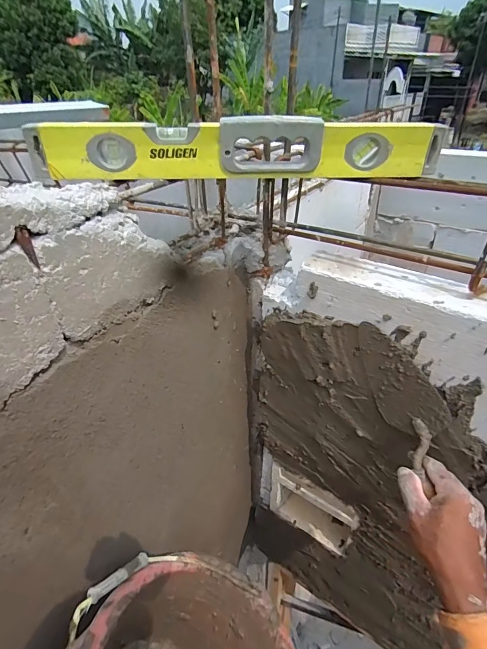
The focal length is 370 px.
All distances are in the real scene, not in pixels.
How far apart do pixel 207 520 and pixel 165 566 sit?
285mm

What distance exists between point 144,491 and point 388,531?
16.73 inches

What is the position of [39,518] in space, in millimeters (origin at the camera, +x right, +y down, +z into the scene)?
(-209, 200, 382)

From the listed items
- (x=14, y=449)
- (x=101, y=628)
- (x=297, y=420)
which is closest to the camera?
(x=14, y=449)

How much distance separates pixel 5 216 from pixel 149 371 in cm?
23.8

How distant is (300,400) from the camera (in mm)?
618

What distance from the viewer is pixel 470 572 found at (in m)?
0.378

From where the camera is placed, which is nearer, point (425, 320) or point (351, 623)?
point (425, 320)

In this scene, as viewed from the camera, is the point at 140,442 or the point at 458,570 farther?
the point at 140,442

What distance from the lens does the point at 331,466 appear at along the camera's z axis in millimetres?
647

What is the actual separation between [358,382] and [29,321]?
41.5 centimetres

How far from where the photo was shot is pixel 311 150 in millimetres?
409

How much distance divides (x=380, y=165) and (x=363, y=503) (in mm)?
549

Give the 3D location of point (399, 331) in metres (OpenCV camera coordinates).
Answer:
(0.193, 0.009, 0.461)

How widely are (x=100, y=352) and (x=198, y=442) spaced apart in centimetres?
29.2

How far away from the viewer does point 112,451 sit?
44.5 cm

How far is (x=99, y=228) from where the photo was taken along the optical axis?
0.347 meters

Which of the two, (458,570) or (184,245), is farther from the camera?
(184,245)

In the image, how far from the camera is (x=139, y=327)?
0.425 metres

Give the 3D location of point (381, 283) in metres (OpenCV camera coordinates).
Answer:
(0.170, -0.051, 0.459)

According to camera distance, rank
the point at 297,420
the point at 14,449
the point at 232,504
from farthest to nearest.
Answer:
the point at 232,504 → the point at 297,420 → the point at 14,449

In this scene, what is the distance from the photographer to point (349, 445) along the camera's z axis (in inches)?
23.75

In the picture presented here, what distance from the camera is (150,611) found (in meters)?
0.601
